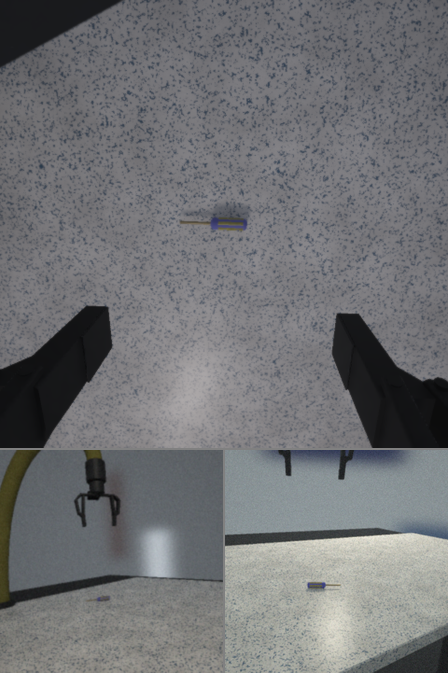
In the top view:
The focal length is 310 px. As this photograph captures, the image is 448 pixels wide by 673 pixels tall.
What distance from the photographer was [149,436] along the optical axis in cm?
52.7

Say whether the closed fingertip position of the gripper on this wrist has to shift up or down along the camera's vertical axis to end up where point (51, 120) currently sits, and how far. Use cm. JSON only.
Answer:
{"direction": "up", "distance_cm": 17.6}

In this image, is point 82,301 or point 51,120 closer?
point 51,120

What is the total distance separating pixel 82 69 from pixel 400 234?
1.471 feet

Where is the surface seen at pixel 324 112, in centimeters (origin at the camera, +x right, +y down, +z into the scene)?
(12.2, -13.6, 36.6)

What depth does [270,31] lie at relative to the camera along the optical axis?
347 mm

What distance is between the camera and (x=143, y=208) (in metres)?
0.416

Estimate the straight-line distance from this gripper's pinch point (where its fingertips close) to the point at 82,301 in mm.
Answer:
381

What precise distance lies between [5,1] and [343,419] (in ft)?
4.323

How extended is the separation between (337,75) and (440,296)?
0.338 meters

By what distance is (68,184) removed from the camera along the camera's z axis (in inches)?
16.29

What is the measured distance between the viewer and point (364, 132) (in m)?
0.369

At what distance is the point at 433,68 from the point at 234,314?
1.327ft

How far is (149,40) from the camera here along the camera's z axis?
0.359 metres

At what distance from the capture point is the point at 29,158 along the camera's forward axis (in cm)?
40.8

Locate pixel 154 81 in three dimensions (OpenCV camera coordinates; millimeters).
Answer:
(-82, -169, 371)

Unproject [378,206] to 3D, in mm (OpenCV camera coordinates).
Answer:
(204, -23, 393)

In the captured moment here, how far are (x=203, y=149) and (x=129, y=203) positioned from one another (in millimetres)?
121

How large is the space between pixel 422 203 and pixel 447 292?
143 mm

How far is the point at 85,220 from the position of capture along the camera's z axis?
0.426 m

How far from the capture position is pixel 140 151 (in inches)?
15.56
